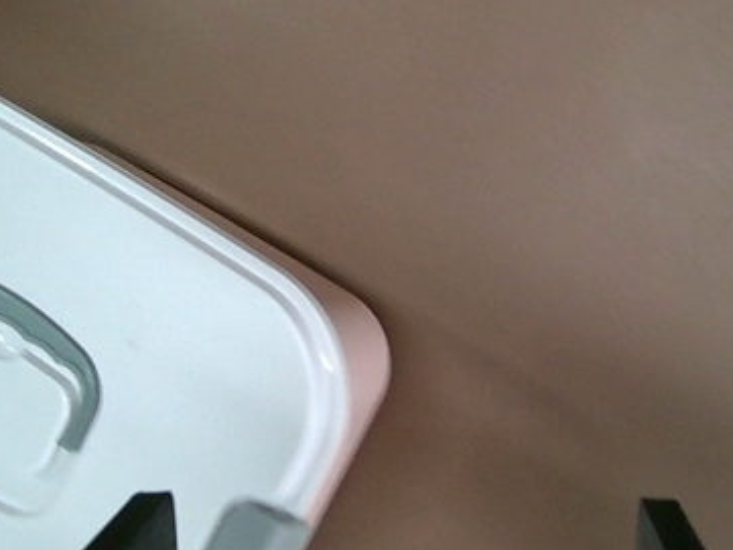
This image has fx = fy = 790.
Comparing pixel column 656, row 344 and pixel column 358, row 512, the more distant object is pixel column 358, row 512.
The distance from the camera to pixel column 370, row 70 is 49 cm.
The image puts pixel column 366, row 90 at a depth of 49 cm.
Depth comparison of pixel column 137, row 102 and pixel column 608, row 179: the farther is pixel column 137, row 102.
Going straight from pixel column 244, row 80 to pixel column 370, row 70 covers 9 cm.
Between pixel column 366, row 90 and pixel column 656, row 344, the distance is 23 cm.
